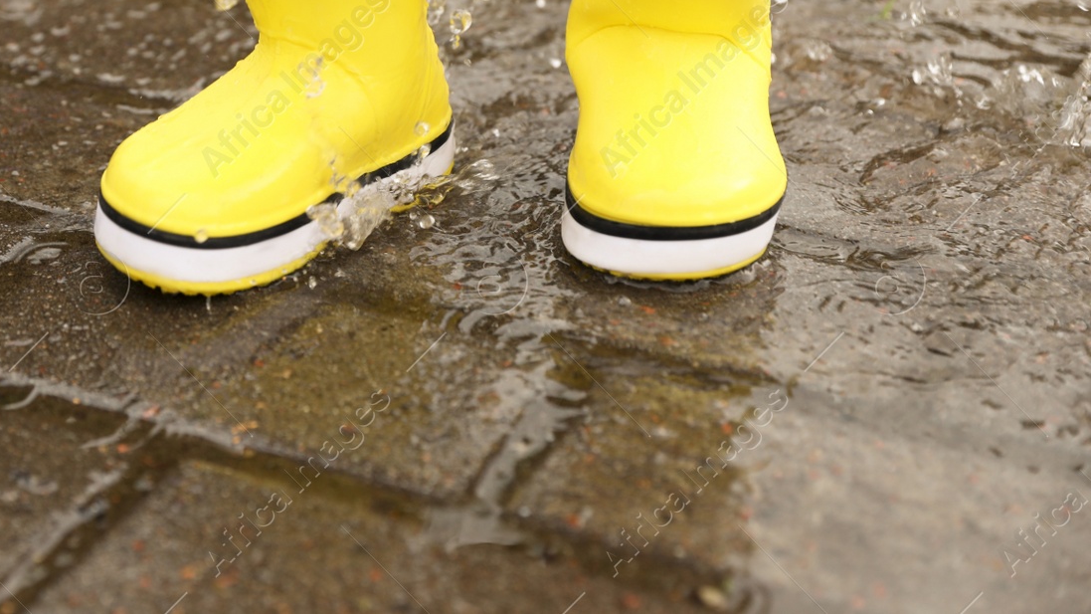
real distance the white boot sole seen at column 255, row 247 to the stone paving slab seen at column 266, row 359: 48 mm
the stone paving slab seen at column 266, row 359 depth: 778 mm
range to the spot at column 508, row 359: 773 mm
